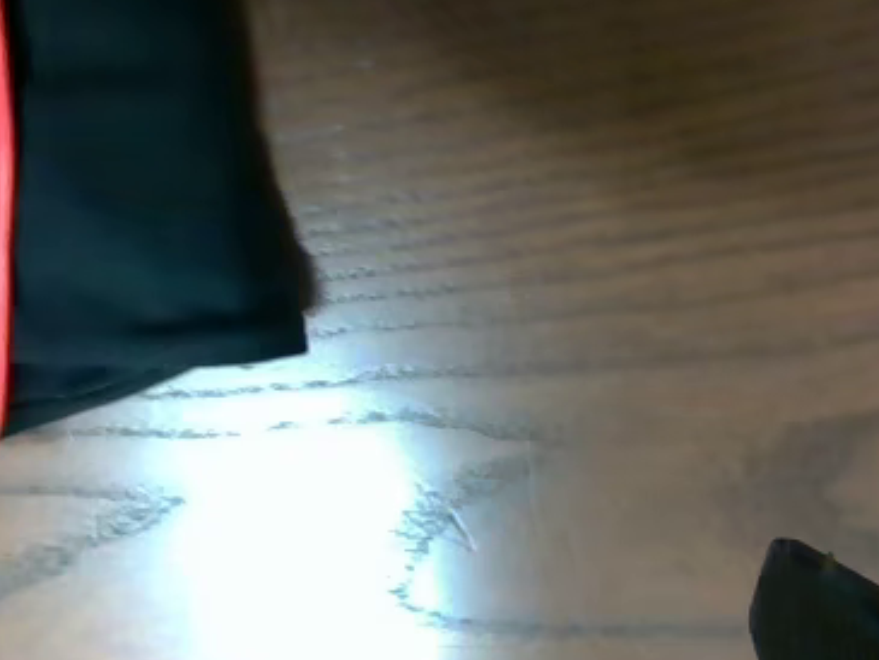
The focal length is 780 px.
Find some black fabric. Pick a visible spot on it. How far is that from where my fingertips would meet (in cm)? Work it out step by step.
Where the fingertips would meet: pixel (367, 599), depth: about 9.5 cm
Black fabric: pixel (160, 268), depth: about 16.6 cm
Ahead = object depth - fingertip depth = 16.6 - 9.5 = 7.1 cm
Right of the fingertips: about -4.4 cm
Down from the fingertips: about -4.4 cm
Straight-line distance = sqrt(ahead^2 + right^2 + down^2) = sqrt(7.1^2 + (-4.4)^2 + (-4.4)^2) = 9.4 cm
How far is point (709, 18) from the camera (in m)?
0.15
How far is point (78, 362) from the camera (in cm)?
17.4
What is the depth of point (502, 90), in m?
0.16
